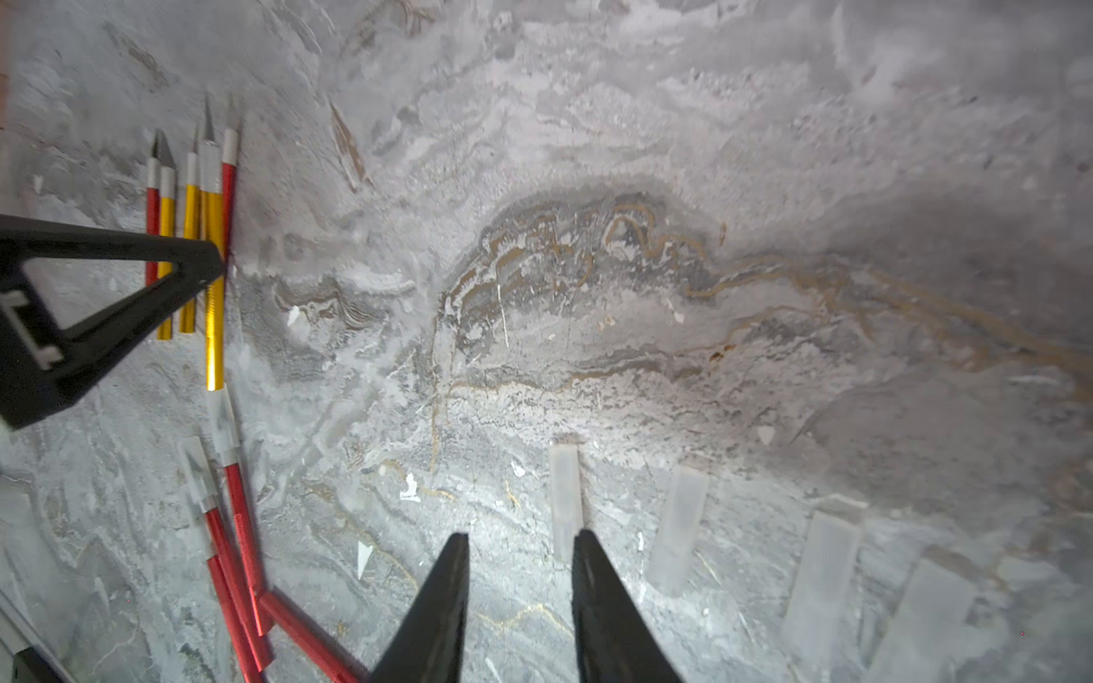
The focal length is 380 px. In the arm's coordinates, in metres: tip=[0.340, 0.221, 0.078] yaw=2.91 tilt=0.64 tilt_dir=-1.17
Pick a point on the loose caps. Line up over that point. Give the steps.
Loose caps: at (565, 503)
Spot straight below the gripper: (593, 475)
Gap right in the picture ≈ -0.009 m
Gap up in the picture ≈ -0.009 m
Picture right, in the arm's axes = (cos(yaw), sin(yaw)) = (cos(2.91), sin(2.91)) = (-0.973, 0.230)
Picture up, in the arm's axes = (-sin(yaw), cos(yaw)) = (-0.230, -0.973)
Move = gap right × picture right + gap up × picture up = -0.009 × (-0.973, 0.230) + (-0.009) × (-0.230, -0.973) = (0.011, 0.007) m
Target = tip + move = (0.340, 0.221) + (0.011, 0.007) = (0.351, 0.228) m
Length of the move = √(0.011² + 0.007²) = 0.013 m
Lined up before the move (within 0.02 m)? 0.013 < 0.02, so yes
